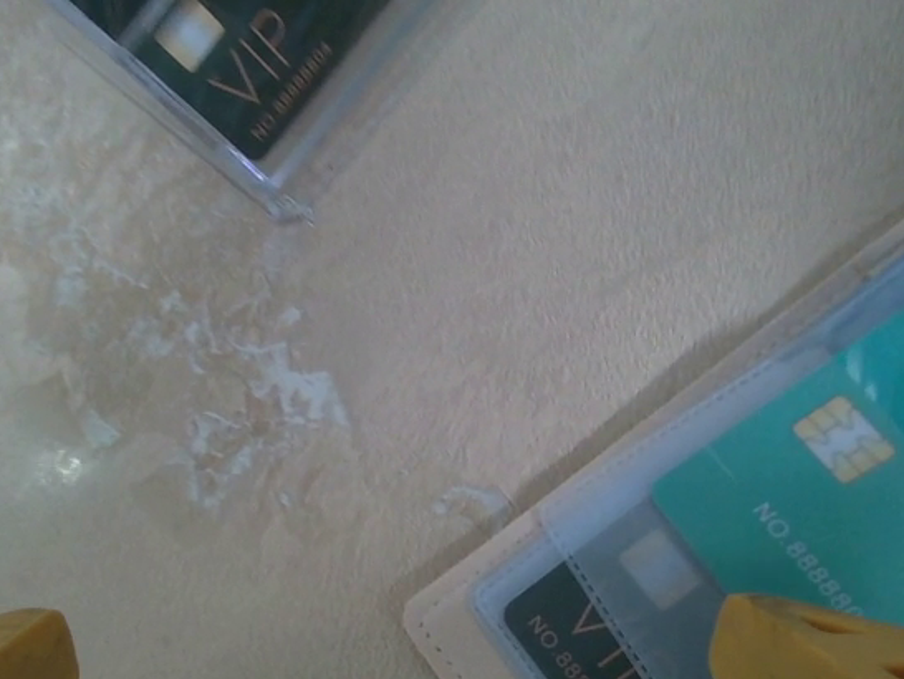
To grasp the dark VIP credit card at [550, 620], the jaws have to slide right.
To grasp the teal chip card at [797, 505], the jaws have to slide right.
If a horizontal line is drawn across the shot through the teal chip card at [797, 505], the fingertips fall below it.
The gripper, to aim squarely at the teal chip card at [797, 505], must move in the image up.
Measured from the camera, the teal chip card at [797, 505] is 10.2 centimeters away.
